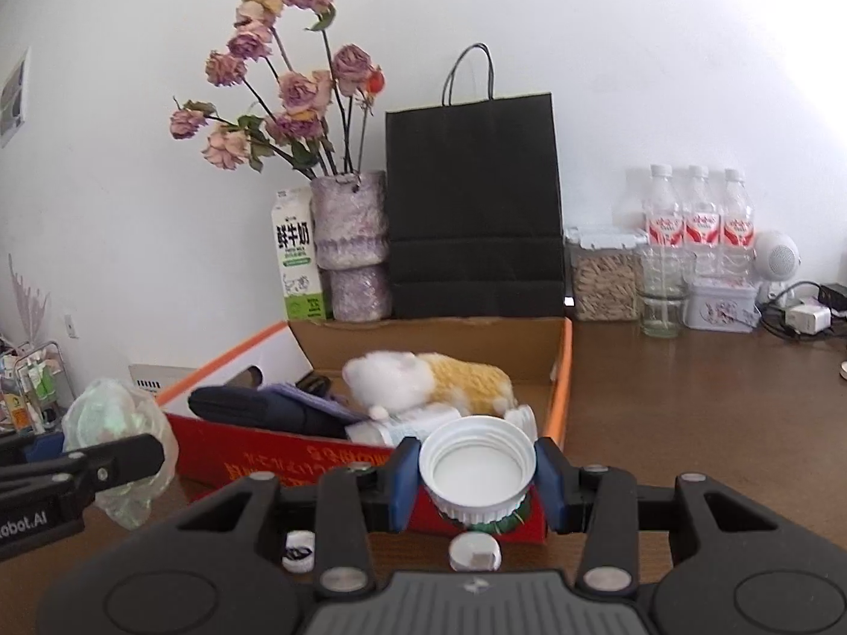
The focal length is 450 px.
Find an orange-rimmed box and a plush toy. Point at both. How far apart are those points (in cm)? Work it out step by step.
Orange-rimmed box: at (532, 348), depth ~ 44.7 cm
Plush toy: at (384, 381), depth ~ 32.4 cm
Difference across the image ~ 12.4 cm
Depth difference = 44.7 - 32.4 = 12.3 cm
Distance = sqrt(difference across the image**2 + depth difference**2) = sqrt(12.4**2 + 12.3**2) = 17.5 cm
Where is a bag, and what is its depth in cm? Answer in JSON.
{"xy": [471, 174], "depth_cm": 60.0}
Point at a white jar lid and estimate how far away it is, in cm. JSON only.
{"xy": [478, 462], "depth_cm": 13.4}
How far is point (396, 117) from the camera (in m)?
0.60
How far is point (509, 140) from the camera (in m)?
0.57
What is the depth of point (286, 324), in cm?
49.9
